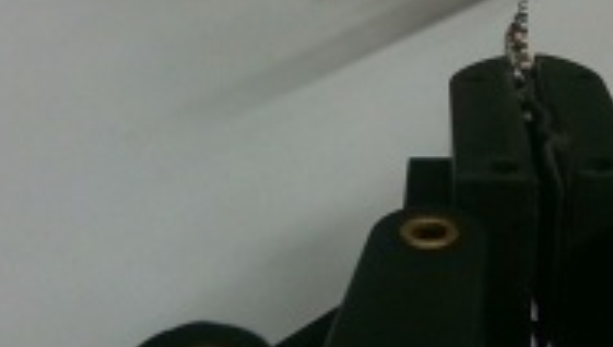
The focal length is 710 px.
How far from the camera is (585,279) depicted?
79mm

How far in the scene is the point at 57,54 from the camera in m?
0.240

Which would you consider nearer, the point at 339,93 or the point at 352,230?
the point at 352,230

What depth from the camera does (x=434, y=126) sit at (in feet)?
0.663

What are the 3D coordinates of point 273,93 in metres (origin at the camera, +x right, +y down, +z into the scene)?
(-0.009, -0.024, 0.218)

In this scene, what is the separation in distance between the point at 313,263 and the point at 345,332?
129 mm

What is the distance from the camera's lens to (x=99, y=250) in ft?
0.672

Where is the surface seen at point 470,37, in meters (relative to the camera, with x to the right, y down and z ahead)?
(0.051, -0.042, 0.215)

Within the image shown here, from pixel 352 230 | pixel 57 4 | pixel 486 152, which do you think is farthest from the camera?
pixel 57 4

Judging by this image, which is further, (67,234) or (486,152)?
(67,234)

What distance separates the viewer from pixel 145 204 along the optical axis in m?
0.209

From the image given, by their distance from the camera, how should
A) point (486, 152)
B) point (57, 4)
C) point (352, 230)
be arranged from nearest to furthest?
point (486, 152) < point (352, 230) < point (57, 4)

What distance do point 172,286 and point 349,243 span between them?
0.046 meters

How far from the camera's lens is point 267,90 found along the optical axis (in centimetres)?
21.9

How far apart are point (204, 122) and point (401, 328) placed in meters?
0.163

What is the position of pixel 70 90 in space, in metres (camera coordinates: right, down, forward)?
(-0.070, -0.026, 0.233)

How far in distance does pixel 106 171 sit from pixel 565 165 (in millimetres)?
162

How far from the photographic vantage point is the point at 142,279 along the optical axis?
7.81 inches

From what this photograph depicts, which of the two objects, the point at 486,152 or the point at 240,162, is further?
the point at 240,162

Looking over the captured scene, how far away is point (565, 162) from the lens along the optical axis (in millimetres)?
78

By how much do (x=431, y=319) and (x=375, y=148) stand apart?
5.59 inches

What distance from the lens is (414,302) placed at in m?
0.064
